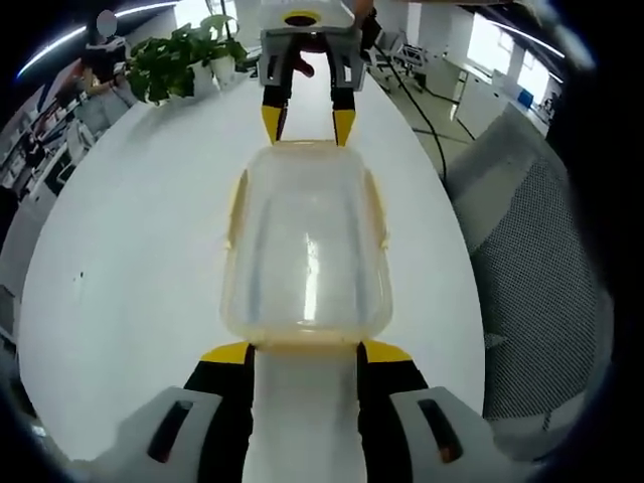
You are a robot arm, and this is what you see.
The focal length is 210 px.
Who's farther from the camera here, the spot at pixel (459,114) or the spot at pixel (367,116)?
the spot at pixel (459,114)
How far do you reckon the spot at pixel (367,116) is from the spot at pixel (225,159)? Give it in millimeters.
287 millimeters
Along the viewing direction, how far away is the spot at pixel (205,125)? Give it in millimeters.
366 millimeters
